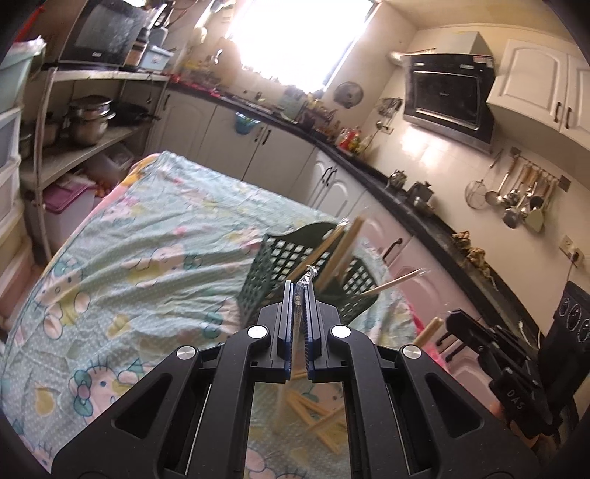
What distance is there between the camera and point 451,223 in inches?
43.09

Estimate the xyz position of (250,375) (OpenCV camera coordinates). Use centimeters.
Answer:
(-1.5, 4.7, 6.4)

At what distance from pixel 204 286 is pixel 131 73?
3.503 ft

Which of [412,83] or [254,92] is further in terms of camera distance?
[254,92]

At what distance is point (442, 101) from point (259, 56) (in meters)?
1.643

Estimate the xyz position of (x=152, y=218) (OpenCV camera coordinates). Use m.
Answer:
(-0.264, -0.031, 0.363)

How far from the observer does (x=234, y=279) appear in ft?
1.173

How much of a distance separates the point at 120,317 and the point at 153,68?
1.481 metres

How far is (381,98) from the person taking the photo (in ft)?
6.368

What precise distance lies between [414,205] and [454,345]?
2.540 feet

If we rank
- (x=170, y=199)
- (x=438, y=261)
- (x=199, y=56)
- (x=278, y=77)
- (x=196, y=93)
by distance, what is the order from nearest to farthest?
(x=170, y=199)
(x=438, y=261)
(x=196, y=93)
(x=199, y=56)
(x=278, y=77)

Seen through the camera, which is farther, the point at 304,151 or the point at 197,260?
the point at 304,151

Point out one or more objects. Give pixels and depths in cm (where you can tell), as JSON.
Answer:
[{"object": "black counter", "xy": [437, 230]}, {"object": "dark green lattice basket", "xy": [280, 265], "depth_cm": 32.2}, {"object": "cartoon-print tablecloth", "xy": [155, 258], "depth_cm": 29.8}]

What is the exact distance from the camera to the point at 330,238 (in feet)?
0.965

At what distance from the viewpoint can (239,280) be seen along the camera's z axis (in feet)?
1.187

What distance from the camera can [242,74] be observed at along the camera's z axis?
1687mm

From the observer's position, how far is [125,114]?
0.976 m

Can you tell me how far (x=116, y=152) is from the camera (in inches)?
37.47
